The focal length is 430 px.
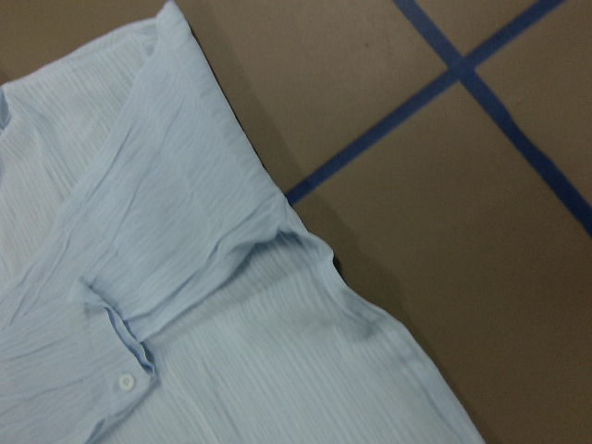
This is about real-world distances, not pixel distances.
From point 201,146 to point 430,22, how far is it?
156 mm

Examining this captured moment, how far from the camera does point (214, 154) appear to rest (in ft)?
0.908

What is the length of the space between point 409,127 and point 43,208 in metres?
0.273

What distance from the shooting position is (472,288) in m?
0.230

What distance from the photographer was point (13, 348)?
327 millimetres

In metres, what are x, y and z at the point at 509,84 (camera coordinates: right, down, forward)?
(0.114, -0.073, 0.229)

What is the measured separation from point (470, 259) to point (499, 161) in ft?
0.180

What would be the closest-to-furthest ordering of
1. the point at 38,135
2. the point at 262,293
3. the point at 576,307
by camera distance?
the point at 576,307 < the point at 262,293 < the point at 38,135

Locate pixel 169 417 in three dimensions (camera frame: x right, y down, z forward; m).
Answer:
(-0.084, 0.130, 0.281)

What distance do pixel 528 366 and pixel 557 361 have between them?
1.4 centimetres

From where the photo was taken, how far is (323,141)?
0.846 ft

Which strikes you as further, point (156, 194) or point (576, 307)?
point (156, 194)

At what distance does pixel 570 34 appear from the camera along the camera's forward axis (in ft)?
0.724

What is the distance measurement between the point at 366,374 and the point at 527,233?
0.381ft

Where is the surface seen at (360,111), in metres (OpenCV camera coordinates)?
(0.037, -0.064, 0.252)

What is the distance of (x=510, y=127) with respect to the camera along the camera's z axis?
227 mm

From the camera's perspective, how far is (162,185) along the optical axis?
0.949 ft

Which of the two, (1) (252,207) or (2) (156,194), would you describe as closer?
(1) (252,207)

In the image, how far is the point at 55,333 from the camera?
315 mm

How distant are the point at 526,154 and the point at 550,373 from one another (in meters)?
0.113

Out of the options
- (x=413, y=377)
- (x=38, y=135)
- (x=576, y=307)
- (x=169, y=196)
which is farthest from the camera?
(x=38, y=135)

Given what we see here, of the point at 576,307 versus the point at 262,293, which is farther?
the point at 262,293

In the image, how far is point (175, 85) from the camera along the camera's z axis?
28.5 centimetres
